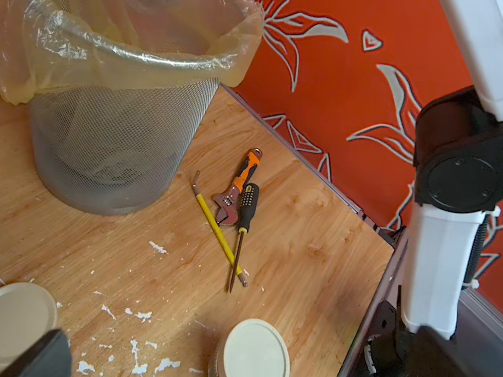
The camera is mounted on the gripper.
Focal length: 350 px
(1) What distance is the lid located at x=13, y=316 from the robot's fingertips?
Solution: 382mm.
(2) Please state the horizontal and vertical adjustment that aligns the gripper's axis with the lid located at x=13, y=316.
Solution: Left: 239mm, down: 228mm.
